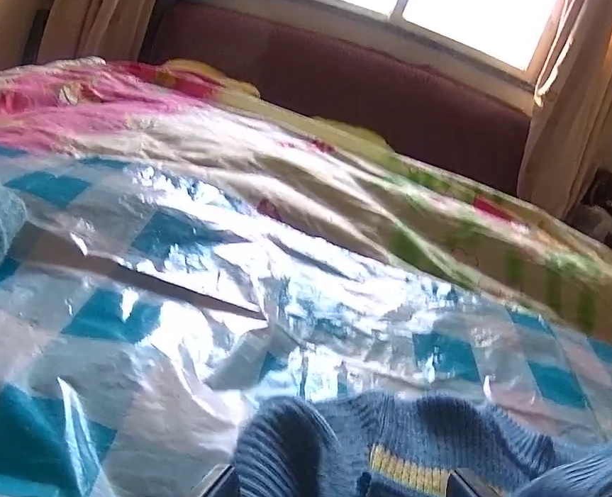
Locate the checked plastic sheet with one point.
(140, 317)

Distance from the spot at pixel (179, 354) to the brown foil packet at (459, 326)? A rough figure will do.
can't see any brown foil packet

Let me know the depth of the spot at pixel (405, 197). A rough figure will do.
approx. 69 centimetres

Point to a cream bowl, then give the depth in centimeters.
can't see any cream bowl

